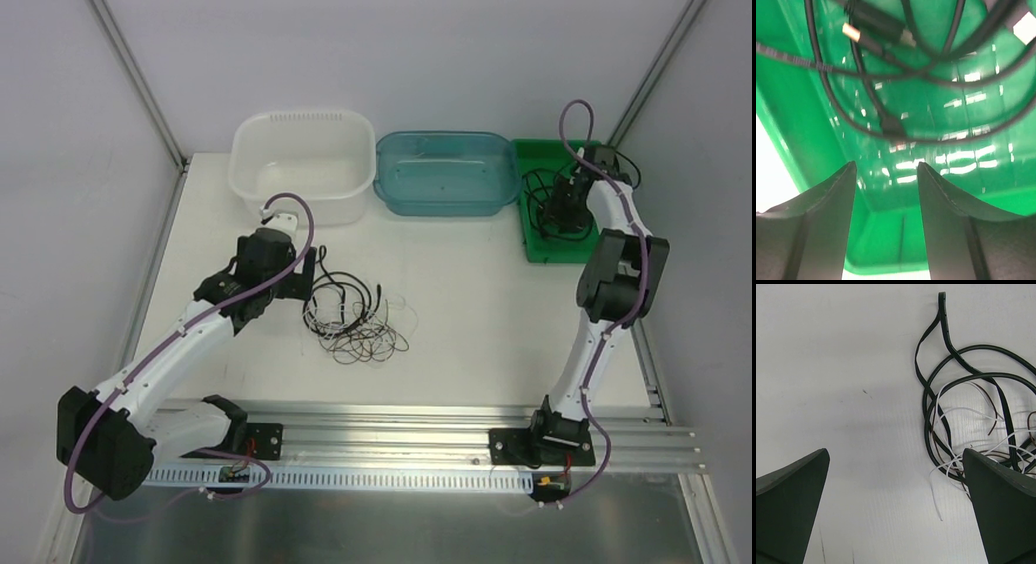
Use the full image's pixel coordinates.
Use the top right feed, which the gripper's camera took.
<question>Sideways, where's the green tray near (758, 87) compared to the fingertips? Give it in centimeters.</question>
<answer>left: 7.5 cm</answer>
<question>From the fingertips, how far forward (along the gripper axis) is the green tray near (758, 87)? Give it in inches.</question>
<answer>1.1 in</answer>
